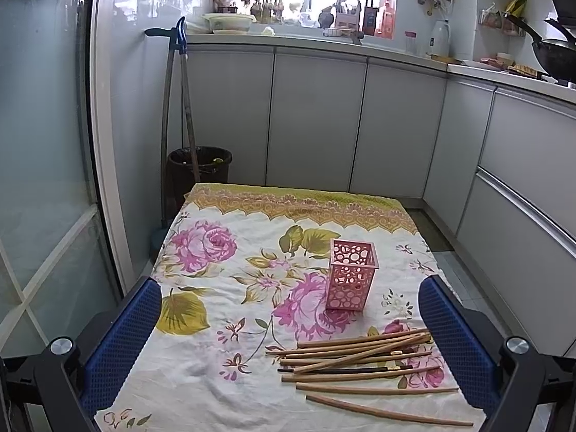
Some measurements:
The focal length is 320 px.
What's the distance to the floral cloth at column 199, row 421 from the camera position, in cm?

The depth is 29.3 cm.

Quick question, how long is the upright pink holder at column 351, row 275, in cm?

I'd guess 12.2 cm.

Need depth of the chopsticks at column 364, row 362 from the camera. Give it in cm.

It's 40.5 cm away.

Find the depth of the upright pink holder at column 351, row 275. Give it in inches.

18.8 in.

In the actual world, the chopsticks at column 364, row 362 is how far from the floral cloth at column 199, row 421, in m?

0.243 m or so.

